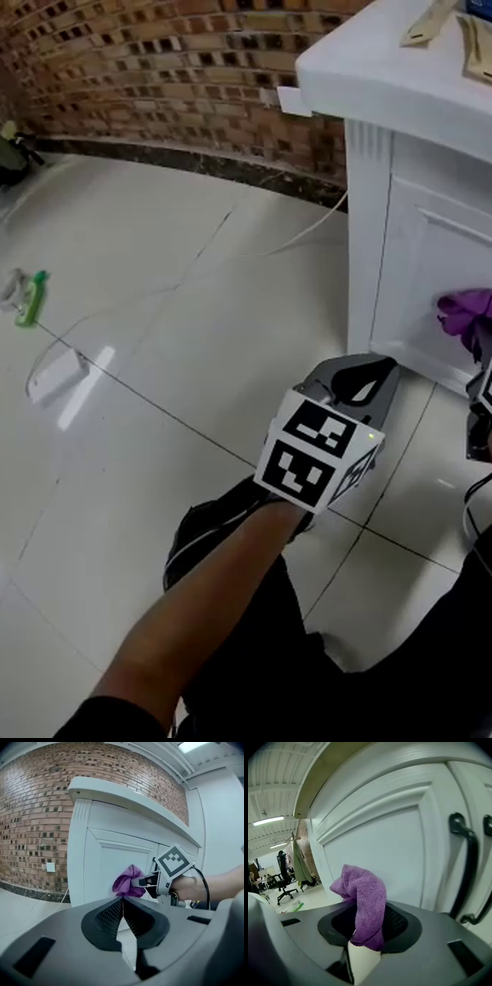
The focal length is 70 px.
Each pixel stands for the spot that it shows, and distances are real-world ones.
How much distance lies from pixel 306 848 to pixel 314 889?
50.43 inches

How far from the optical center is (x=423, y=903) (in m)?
0.064

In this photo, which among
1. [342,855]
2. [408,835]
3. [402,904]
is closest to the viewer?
[408,835]

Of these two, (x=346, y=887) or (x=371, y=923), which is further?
(x=346, y=887)

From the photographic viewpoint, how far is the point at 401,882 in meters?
0.074

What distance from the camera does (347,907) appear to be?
0.073 meters

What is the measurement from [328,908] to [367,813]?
11.4 centimetres

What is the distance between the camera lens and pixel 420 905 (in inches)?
2.60

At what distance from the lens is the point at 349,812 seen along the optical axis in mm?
79

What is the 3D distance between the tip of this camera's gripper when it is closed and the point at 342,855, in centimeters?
7.9

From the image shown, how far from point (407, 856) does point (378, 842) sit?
3.3cm

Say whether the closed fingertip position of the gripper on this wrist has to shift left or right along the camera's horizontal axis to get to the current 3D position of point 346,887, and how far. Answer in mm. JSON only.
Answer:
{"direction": "left", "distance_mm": 24}

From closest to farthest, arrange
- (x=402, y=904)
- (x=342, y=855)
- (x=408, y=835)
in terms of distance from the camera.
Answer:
(x=408, y=835) < (x=402, y=904) < (x=342, y=855)

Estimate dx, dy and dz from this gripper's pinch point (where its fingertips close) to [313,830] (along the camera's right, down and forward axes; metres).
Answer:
(-0.137, -0.139, 0.042)

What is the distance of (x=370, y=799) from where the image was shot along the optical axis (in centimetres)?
6.1

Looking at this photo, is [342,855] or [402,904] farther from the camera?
[342,855]

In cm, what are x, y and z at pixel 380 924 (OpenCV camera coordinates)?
(1.3, 7.4, 7.3)

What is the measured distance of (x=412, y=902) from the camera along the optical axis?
7.2cm

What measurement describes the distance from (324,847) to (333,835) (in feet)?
0.163

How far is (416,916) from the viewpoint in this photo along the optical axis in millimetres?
53

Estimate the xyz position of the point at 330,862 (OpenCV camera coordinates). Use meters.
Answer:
(-0.085, -0.004, 0.144)

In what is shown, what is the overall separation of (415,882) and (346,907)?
7.9cm

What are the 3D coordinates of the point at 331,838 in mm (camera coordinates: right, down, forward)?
(-72, -46, 120)

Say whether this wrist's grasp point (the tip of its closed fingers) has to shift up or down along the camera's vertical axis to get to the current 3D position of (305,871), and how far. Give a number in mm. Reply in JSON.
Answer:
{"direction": "down", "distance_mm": 114}

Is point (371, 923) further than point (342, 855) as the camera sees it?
No

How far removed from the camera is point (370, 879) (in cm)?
8.4
